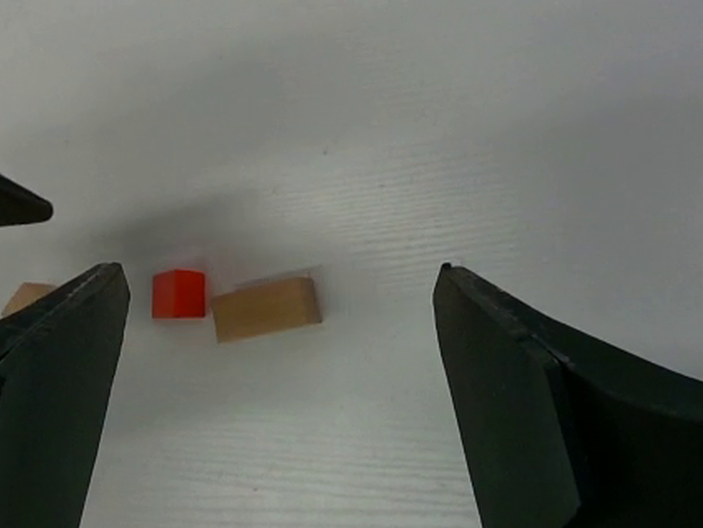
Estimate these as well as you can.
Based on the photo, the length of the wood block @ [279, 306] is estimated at 0.053 meters.
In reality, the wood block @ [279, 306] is 0.024 meters wide.
